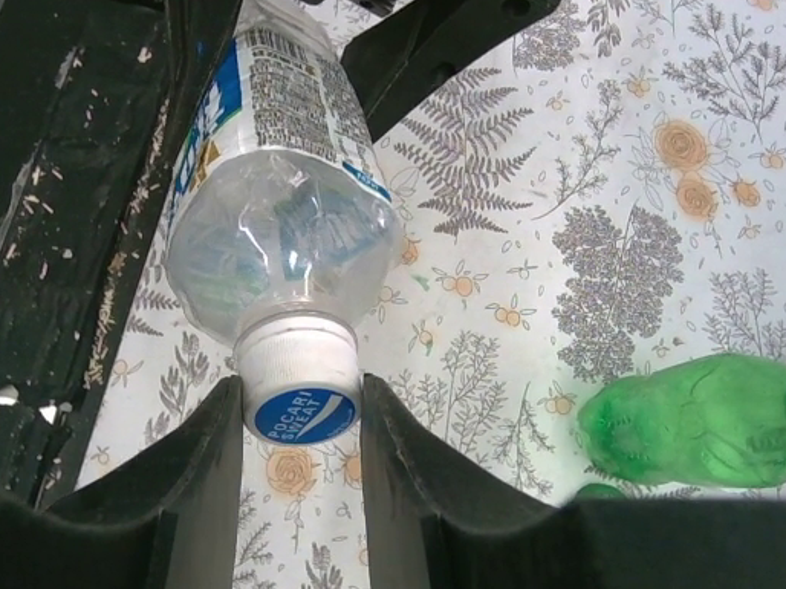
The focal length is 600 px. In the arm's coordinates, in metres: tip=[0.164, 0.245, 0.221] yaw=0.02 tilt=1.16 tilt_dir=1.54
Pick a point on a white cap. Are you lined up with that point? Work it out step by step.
White cap: at (295, 360)
Going straight down, the gripper lands at: (305, 391)
Gap right in the picture ≈ -0.004 m
Gap up in the picture ≈ 0.005 m
Picture right, in the arm's axes = (cos(yaw), sin(yaw)) = (cos(0.02), sin(0.02)) = (1.000, 0.020)
Picture up, in the arm's axes = (-sin(yaw), cos(yaw)) = (-0.020, 1.000)
Move = gap right × picture right + gap up × picture up = -0.004 × (1.000, 0.020) + 0.005 × (-0.020, 1.000) = (-0.004, 0.005) m
Goal = tip + move = (0.164, 0.245) + (-0.004, 0.005) = (0.160, 0.250) m
Length of the move = √((-0.004)² + 0.005²) = 0.006 m
Lined up (within 0.02 m)? 0.006 < 0.02, so yes
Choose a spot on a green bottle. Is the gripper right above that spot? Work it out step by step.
Green bottle: at (713, 421)
Going straight down, the gripper lands at: (305, 391)
Gap right in the picture ≈ 0.185 m
Gap up in the picture ≈ 0.005 m (measured parallel to the ground, though from here the point appears below the landing spot)
Picture right, in the arm's axes = (cos(yaw), sin(yaw)) = (cos(0.02), sin(0.02)) = (1.000, 0.020)
Picture up, in the arm's axes = (-sin(yaw), cos(yaw)) = (-0.020, 1.000)
Move = gap right × picture right + gap up × picture up = 0.185 × (1.000, 0.020) + 0.005 × (-0.020, 1.000) = (0.185, 0.009) m
Goal = tip + move = (0.164, 0.245) + (0.185, 0.009) = (0.349, 0.254) m
Length of the move = √(0.185² + 0.009²) = 0.185 m
Lined up (within 0.02 m)? 0.185 ≥ 0.02, so no
